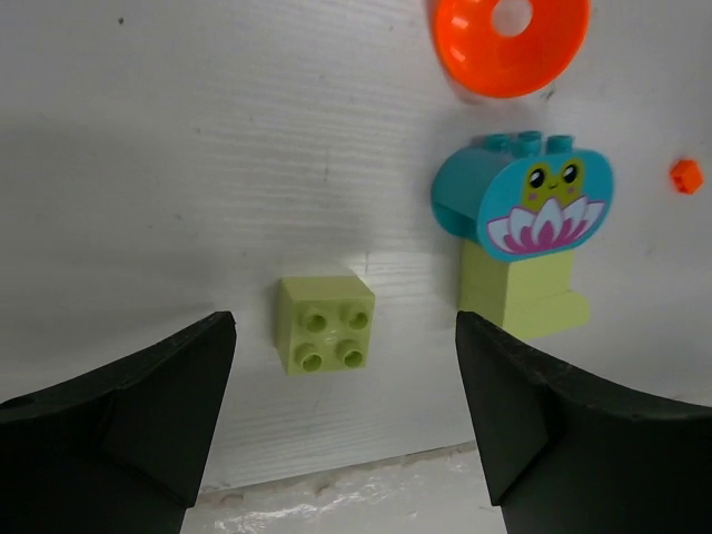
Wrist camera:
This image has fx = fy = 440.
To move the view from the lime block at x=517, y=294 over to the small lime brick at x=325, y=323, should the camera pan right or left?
left
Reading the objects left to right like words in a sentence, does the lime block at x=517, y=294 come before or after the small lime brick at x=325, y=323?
after
